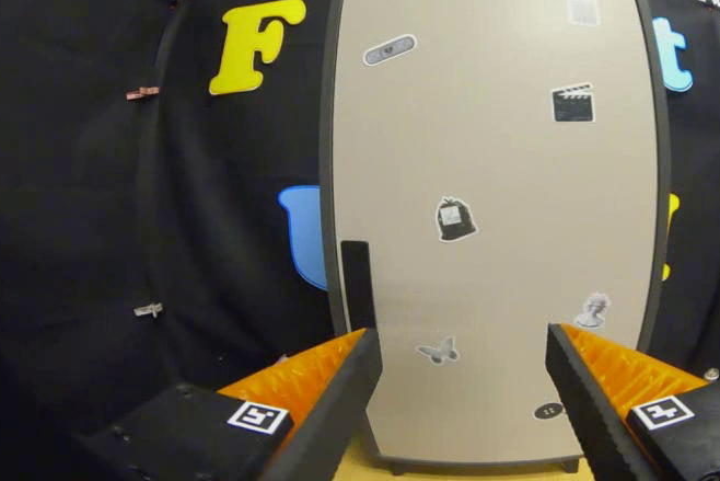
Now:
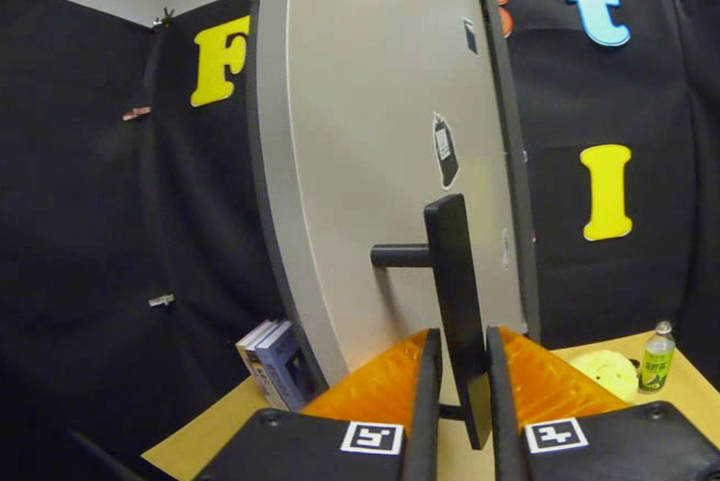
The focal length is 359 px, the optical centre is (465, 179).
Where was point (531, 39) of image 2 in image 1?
hidden
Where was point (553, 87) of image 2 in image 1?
hidden
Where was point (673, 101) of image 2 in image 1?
[719, 150]
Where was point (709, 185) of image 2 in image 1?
out of view
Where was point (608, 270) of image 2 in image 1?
hidden
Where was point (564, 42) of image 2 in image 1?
hidden
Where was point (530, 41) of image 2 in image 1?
hidden
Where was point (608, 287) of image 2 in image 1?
hidden
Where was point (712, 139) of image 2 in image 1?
out of view
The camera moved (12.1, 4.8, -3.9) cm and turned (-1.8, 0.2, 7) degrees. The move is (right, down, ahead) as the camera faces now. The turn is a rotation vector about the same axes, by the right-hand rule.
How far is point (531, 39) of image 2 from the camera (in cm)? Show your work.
Match in image 1: hidden, so can't triangulate
Estimated depth ~ 89.1 cm
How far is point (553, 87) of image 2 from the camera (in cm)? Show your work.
Match in image 1: hidden, so can't triangulate
Estimated depth ~ 90.8 cm
